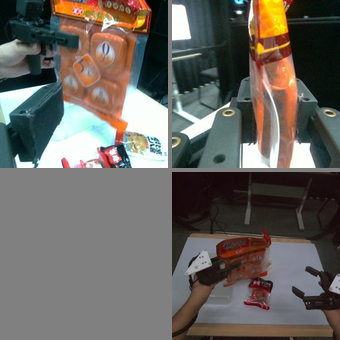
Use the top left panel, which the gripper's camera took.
In this picture, how far from the camera is the surface at [155, 102]? No need to be exact. Say it as you would aloud. Answer: Sixty centimetres
In this picture, how far from the camera is the surface at [86, 103]? No need to be exact. Say it as you would aloud. Answer: Twenty-nine centimetres
In this picture, how far from the camera is the red packet at pixel [115, 158]? No need to be exact. Say it as you would aloud. Answer: Thirty-six centimetres
In this picture, how far from the camera is the white-labelled packet at pixel [145, 143]? No need to be exact. Say it as you would aloud. Answer: Thirty-nine centimetres
In this picture, how far from the camera is the surface at [10, 161]? No need to be exact. Say it as you would aloud. Answer: Five centimetres
